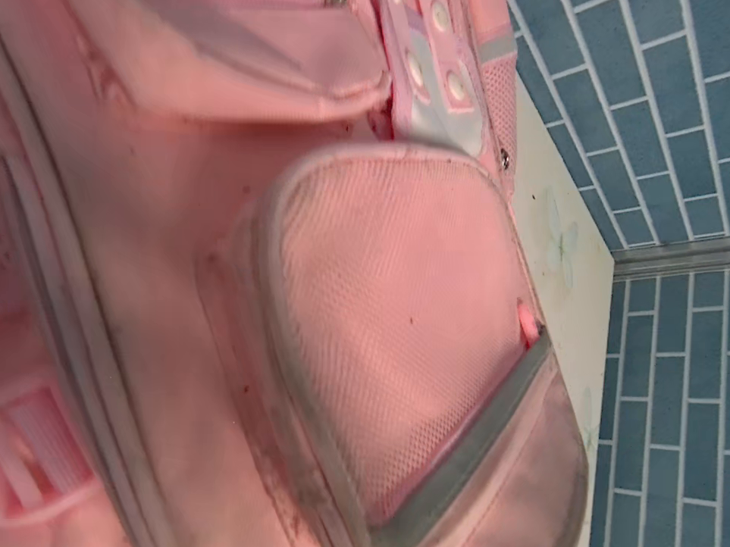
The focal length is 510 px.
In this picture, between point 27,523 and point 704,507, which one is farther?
point 704,507

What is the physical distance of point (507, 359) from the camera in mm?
223

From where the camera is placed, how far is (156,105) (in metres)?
0.122

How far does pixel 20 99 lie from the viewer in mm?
105

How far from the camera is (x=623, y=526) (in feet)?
2.224

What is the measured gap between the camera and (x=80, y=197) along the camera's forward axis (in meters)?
0.108

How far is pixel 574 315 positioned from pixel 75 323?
0.618 meters

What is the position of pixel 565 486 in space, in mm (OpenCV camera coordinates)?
(83, 83, 205)

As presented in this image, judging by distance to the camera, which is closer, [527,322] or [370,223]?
[370,223]

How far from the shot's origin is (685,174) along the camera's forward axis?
66.5 centimetres

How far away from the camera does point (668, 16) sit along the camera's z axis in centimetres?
50.3

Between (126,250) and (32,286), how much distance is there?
0.019m

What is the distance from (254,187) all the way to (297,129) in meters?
0.027

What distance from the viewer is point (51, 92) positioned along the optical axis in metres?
0.109

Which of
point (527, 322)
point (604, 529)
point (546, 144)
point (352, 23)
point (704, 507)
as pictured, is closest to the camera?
point (352, 23)

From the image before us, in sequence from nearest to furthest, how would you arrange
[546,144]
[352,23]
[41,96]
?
[41,96] < [352,23] < [546,144]

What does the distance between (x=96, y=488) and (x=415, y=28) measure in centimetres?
23.2

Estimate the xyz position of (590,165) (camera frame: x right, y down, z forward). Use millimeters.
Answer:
(279, -119, 682)

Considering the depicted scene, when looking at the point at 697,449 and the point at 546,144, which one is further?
the point at 697,449

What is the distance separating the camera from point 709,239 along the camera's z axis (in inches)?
30.10

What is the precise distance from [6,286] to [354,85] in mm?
115

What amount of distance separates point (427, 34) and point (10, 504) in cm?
25.6

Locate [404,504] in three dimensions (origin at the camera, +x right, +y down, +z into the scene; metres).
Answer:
(0.010, 0.060, 0.132)
